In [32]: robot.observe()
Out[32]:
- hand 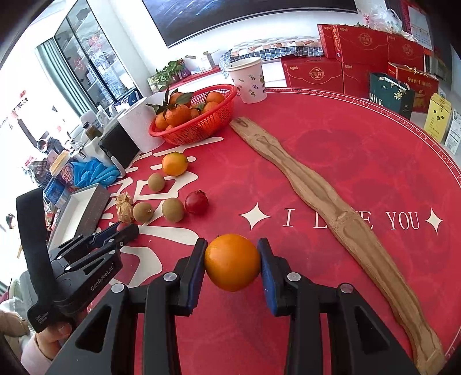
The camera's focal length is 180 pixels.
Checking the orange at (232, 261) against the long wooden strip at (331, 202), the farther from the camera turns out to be the long wooden strip.
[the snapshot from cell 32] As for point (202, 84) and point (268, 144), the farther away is point (202, 84).
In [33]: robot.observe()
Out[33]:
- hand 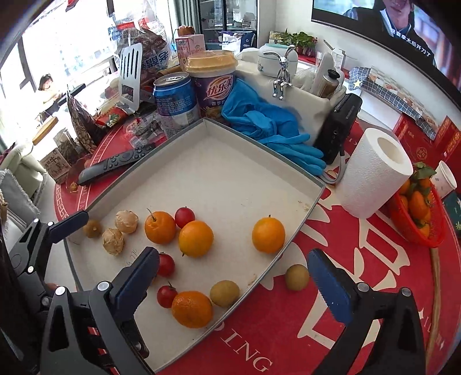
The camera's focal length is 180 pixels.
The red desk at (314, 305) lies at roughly 14.8 cm from the camera.
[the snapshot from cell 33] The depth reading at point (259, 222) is 17.0 cm.
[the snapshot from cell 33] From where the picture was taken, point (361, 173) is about 16.1 cm away.
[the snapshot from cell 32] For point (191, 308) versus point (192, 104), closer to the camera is point (191, 308).
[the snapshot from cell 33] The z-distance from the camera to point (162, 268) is 15.4 cm.
